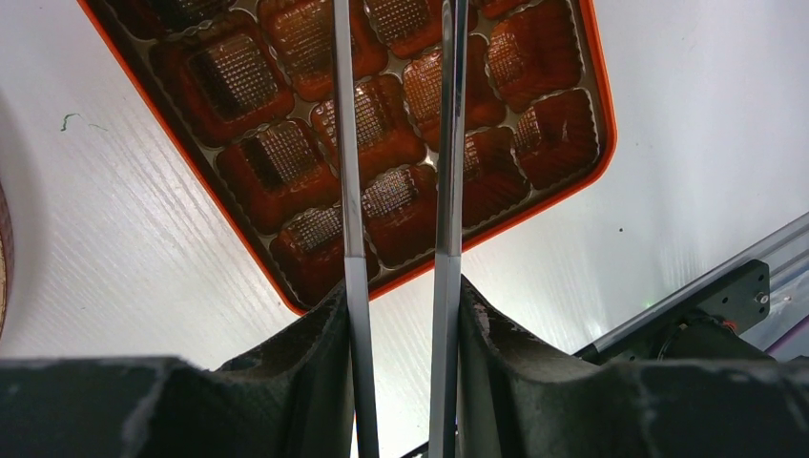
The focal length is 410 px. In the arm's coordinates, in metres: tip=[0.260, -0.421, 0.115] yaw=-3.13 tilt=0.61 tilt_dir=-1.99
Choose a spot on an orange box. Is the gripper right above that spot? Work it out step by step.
Orange box: at (226, 95)
Spot straight below the gripper: (405, 281)
Gap right in the image ≈ -0.059 m
Gap up in the image ≈ 0.064 m
Image right, in the arm's axes = (cos(yaw), sin(yaw)) = (cos(-3.13), sin(-3.13)) = (-1.000, -0.012)
Image up, in the arm's axes = (-sin(yaw), cos(yaw)) = (0.012, -1.000)
Move = gap right × image right + gap up × image up = -0.059 × (-1.000, -0.012) + 0.064 × (0.012, -1.000) = (0.060, -0.063) m
Target = tip + move = (0.260, -0.421) + (0.060, -0.063) = (0.320, -0.484) m
Distance to move = √(0.060² + (-0.063)²) = 0.087 m
Lined up (within 0.02 m)? 0.087 ≥ 0.02, so no
